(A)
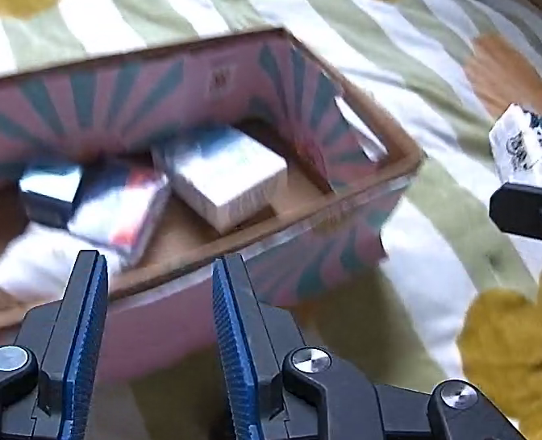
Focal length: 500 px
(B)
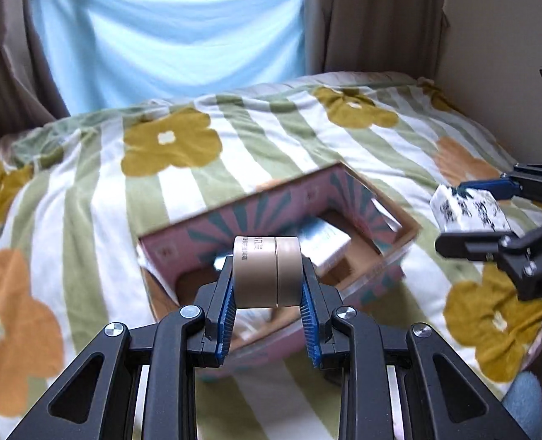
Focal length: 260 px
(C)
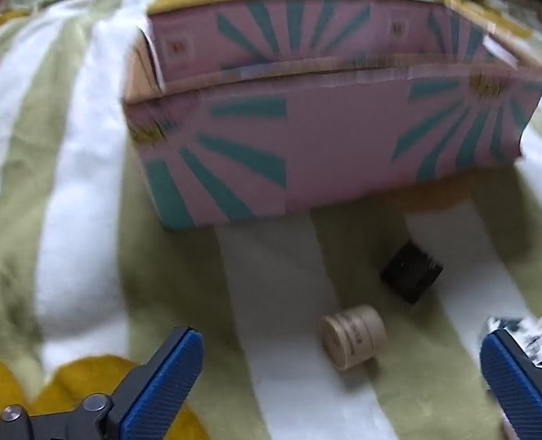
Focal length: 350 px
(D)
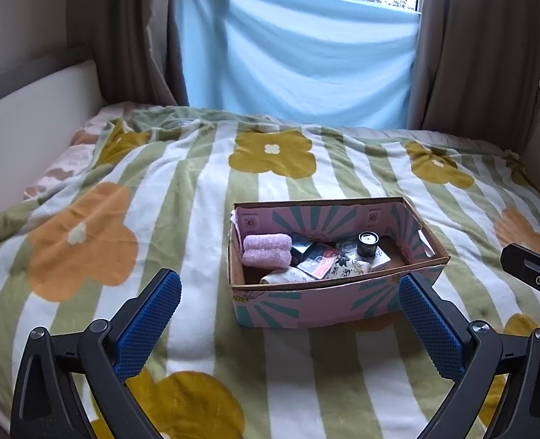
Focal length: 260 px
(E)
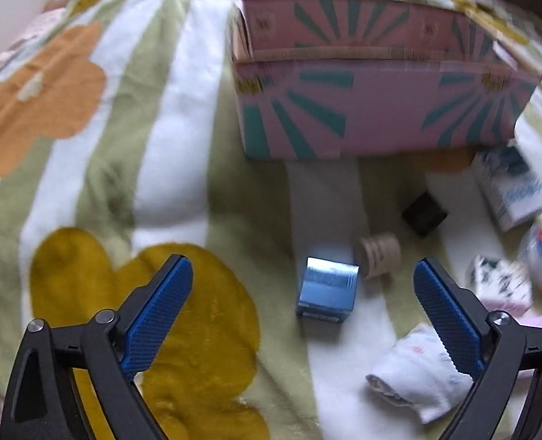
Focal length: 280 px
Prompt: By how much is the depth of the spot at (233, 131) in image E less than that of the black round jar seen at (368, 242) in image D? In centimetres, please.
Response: 14.3 centimeters

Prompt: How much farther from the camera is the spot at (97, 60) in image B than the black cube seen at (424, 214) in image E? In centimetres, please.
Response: 43.5 centimeters

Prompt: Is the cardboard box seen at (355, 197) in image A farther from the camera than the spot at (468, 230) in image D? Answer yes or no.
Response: no

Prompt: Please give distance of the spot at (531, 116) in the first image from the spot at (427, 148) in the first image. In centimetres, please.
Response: 33.1 centimeters

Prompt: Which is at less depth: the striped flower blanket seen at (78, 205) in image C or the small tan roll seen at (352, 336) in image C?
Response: the small tan roll

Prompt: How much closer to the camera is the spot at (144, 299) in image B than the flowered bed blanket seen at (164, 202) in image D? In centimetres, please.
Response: 18.6 centimeters

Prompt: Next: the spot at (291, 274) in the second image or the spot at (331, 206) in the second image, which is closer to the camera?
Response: the spot at (291, 274) in the second image

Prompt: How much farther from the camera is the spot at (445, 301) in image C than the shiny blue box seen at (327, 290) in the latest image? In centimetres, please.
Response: 3.3 centimeters

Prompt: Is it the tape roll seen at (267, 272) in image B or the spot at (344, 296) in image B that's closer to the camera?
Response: the tape roll seen at (267, 272) in image B

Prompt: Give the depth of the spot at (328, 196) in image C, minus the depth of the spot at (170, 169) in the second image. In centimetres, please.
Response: -25.9 centimeters

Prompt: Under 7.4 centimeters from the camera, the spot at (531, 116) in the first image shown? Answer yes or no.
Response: no

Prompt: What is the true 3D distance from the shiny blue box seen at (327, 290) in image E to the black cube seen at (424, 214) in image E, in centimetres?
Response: 11.4 centimeters

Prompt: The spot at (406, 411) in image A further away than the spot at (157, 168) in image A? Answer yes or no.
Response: no

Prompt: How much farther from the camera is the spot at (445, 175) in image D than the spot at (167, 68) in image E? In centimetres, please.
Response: 37.4 centimeters

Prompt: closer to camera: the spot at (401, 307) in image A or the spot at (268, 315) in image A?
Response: the spot at (268, 315) in image A

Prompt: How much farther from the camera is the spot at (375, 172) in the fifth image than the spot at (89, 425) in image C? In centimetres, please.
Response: 19.0 centimeters

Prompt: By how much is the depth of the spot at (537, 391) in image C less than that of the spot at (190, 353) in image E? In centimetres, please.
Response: 13.0 centimeters

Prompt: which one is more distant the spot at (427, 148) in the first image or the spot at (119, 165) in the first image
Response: the spot at (427, 148) in the first image

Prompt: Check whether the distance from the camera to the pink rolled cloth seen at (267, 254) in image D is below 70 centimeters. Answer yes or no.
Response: yes

